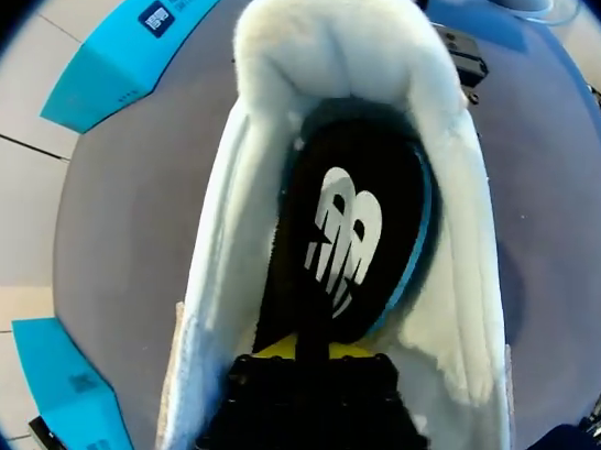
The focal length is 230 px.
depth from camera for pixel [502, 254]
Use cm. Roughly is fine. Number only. 11
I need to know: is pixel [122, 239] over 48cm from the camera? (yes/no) No.
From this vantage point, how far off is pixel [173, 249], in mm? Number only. 169
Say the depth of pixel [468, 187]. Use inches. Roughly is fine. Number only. 2
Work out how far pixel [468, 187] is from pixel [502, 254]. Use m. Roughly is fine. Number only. 0.11
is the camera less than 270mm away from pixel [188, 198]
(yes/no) Yes.
